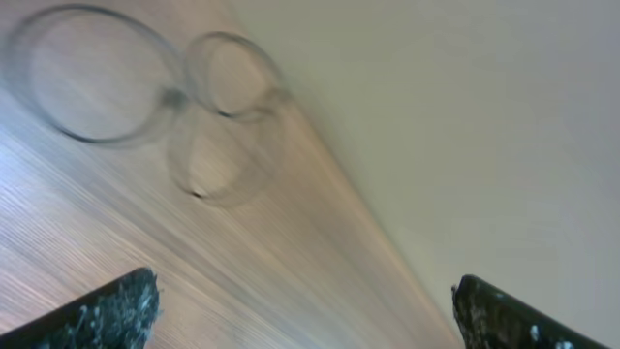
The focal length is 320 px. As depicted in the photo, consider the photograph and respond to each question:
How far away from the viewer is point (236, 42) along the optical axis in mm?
399

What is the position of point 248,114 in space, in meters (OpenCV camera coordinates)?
(-0.078, -0.076, 0.395)

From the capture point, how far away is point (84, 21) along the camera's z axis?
29.1 centimetres

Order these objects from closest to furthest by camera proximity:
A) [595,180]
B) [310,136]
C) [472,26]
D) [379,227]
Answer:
[472,26], [595,180], [310,136], [379,227]

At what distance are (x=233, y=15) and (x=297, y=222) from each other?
28.1 cm

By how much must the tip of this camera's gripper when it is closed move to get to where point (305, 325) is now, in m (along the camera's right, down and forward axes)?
(-0.005, 0.161, 0.313)

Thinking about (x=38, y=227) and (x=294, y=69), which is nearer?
(x=38, y=227)

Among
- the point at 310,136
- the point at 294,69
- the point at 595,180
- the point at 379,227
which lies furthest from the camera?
the point at 379,227

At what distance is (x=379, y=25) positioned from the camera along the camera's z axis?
0.319 meters

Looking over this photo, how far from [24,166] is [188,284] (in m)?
0.173

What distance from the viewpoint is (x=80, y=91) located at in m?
0.282

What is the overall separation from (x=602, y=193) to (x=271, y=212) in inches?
14.09

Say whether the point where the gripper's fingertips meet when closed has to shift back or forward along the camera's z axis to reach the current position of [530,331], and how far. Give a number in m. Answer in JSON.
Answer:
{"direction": "back", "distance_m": 0.031}

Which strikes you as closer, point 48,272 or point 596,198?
point 48,272

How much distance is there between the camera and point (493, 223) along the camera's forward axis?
1.380 ft

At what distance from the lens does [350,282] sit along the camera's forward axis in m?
0.473

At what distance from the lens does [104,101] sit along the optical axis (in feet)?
0.960

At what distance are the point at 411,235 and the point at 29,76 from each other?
52.3 cm

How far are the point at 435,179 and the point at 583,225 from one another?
0.166m

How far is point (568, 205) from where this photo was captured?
13.63 inches

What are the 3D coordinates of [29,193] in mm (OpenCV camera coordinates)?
(-225, 14, 249)

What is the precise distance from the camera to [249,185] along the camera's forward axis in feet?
1.255

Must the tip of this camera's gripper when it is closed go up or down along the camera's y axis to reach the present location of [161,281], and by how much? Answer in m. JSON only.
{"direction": "down", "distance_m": 0.069}

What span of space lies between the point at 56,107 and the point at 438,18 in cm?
34.8

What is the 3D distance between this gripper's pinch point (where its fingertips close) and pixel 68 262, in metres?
0.261

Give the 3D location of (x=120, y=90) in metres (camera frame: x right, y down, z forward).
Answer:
(-0.185, -0.083, 0.303)
